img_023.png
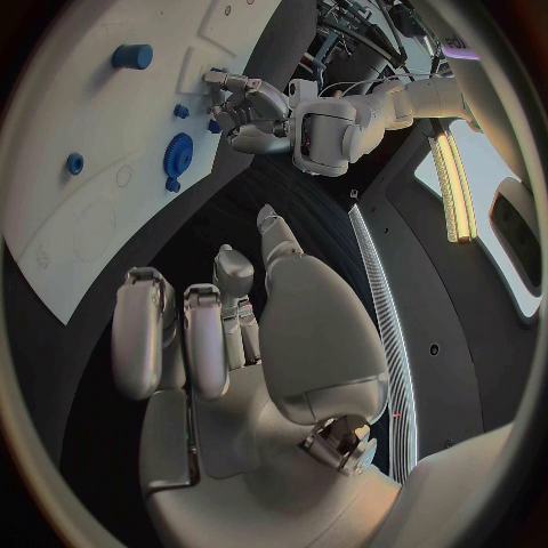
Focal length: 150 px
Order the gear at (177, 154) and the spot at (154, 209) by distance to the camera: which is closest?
The gear at (177, 154).
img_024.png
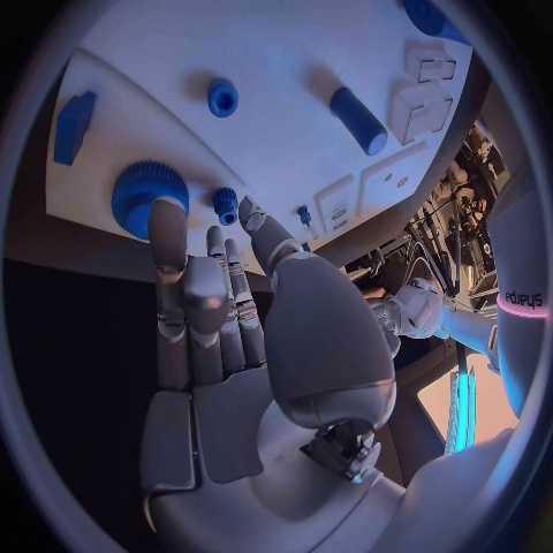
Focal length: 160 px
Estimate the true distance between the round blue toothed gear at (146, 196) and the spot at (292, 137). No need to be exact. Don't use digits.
Four inches.
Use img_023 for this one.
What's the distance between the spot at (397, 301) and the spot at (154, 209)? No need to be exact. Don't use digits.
Seventy-one inches.
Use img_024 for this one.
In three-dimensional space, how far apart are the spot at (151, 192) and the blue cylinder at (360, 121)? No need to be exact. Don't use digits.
Five inches.
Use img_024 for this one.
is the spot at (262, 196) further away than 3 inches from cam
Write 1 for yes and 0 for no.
1
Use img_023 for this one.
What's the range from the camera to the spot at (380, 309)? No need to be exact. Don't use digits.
Fifty-three inches.
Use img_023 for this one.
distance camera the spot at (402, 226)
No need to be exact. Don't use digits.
Fifty-seven inches.
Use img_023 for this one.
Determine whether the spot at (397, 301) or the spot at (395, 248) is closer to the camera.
The spot at (397, 301).
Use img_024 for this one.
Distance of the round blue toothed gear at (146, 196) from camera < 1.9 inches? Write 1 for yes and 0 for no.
0
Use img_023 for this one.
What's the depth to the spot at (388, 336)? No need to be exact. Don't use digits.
Forty-six inches.
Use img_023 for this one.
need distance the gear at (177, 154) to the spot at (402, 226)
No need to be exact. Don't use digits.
Eighty-seven inches.
